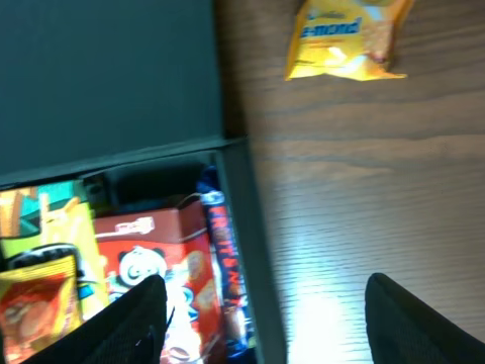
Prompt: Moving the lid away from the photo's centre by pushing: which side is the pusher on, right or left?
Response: right

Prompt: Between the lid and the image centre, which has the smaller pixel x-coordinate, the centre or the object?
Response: the object

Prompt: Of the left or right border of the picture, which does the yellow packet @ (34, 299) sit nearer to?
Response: left

